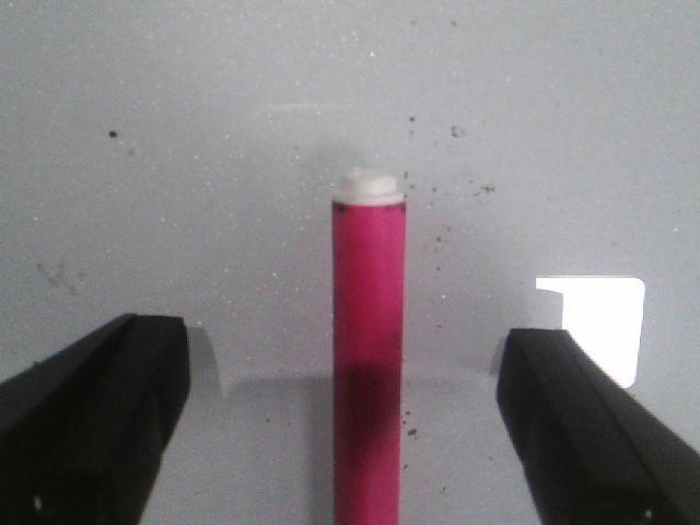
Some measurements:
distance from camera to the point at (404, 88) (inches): 4.6
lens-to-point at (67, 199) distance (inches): 4.8
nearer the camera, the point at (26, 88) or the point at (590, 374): point at (590, 374)
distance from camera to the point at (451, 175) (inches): 4.7
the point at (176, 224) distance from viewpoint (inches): 4.8
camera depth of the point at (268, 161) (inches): 4.7
